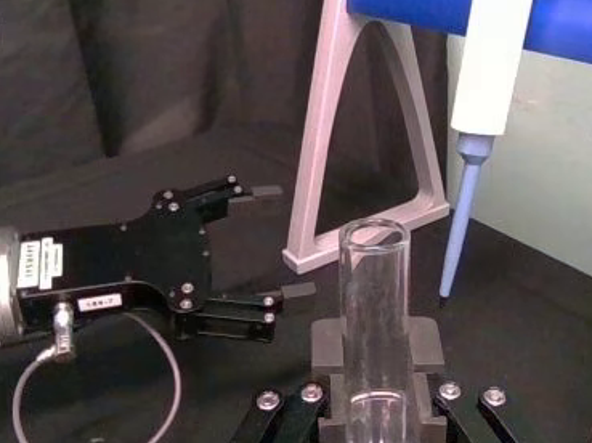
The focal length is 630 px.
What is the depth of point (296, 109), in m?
0.860
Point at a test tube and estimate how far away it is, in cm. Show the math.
Position in the image: (376, 257)
Endpoints: (343, 344), (407, 342)
Size in the image = sqrt((407 - 343)^2 + (344 - 342)^2) = 64 px
True size: about 1.5 cm
Depth = focal length * true size / size in the image = 630 * 1.5 / 64 = 14.8 cm
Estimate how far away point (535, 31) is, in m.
0.330
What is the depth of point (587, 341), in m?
0.437
